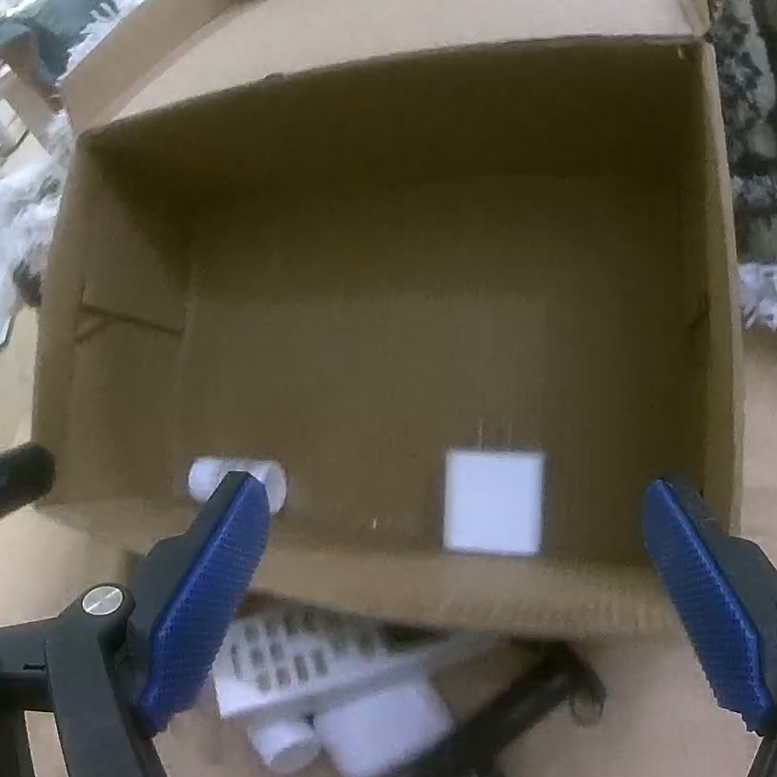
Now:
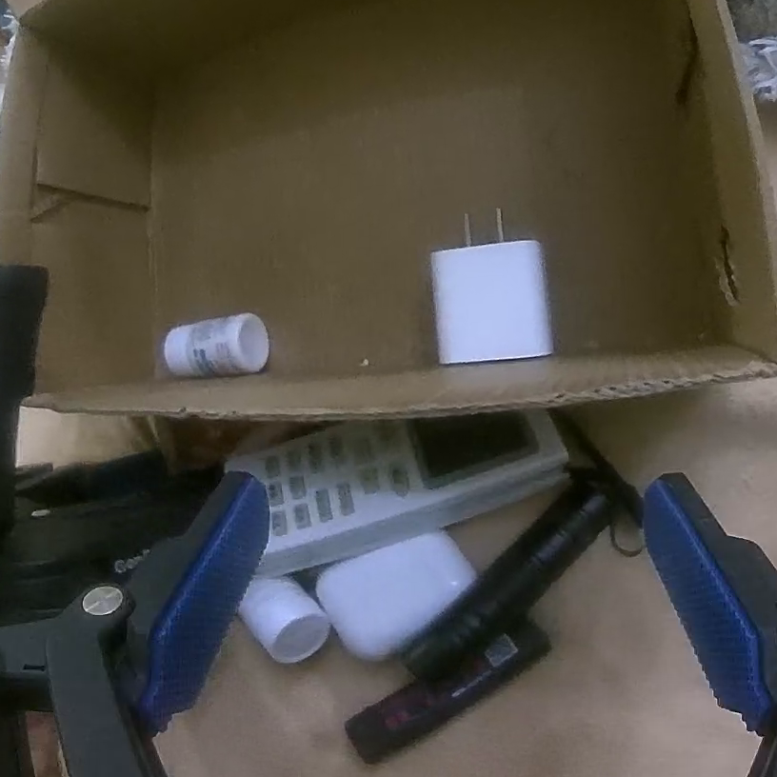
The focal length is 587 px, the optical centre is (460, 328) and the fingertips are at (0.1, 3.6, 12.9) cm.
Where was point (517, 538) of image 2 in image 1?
[492, 698]
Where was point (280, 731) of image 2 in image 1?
out of view
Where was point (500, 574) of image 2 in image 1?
[474, 723]
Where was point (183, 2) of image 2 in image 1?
[240, 153]
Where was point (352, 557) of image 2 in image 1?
[348, 703]
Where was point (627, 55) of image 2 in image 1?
[646, 281]
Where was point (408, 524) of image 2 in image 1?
[401, 674]
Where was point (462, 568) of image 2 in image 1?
[442, 716]
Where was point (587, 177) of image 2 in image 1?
[593, 398]
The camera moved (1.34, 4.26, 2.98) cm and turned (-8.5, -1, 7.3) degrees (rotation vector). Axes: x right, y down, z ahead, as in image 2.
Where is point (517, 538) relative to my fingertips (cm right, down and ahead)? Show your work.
In image 1: (492, 698)
Lens distortion: too large to triangulate
Estimated depth ~ 19.3 cm
Right of the camera ~ 2.0 cm
Down from the camera ~ 7.2 cm
Offset = (right, down, depth) - fingertips = (2.0, 7.2, 19.3) - (0.1, 3.6, 12.9) = (1.9, 3.6, 6.4) cm
Between the fingers? no
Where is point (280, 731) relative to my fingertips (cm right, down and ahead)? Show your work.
In image 1: out of view, so can't triangulate
Estimated depth ~ 18.4 cm
Right of the camera ~ -7.1 cm
Down from the camera ~ 16.0 cm
Offset = (right, down, depth) - fingertips = (-7.1, 16.0, 18.4) - (0.1, 3.6, 12.9) = (-7.2, 12.4, 5.5) cm
Between the fingers? no
